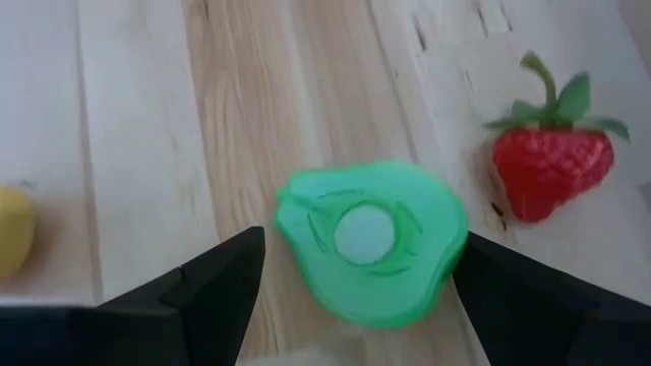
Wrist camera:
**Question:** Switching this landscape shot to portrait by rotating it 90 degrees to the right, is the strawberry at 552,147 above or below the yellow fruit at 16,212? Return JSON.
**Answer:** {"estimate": "below"}

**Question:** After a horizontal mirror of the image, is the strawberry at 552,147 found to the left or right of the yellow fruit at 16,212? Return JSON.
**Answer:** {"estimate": "left"}

